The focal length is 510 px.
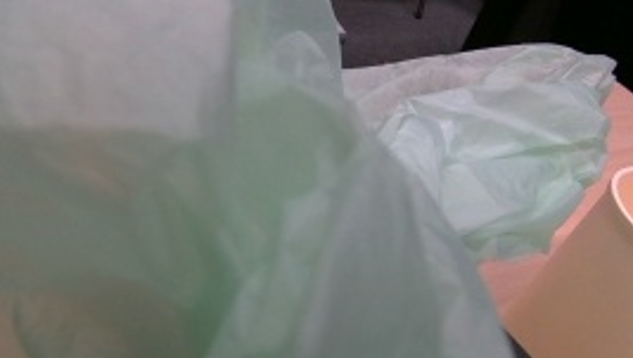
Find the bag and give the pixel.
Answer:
(150, 226)

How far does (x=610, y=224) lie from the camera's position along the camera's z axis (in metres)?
0.188

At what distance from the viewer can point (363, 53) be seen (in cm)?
187.0

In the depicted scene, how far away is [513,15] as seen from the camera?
5.212 ft

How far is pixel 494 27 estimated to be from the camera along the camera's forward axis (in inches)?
65.14

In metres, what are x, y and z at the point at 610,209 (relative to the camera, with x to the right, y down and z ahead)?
(0.106, 0.011, 0.188)

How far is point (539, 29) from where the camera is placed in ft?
5.082

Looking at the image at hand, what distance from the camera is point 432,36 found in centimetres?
211.9

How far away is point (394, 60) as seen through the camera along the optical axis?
190.5cm

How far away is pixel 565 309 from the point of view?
0.665 feet
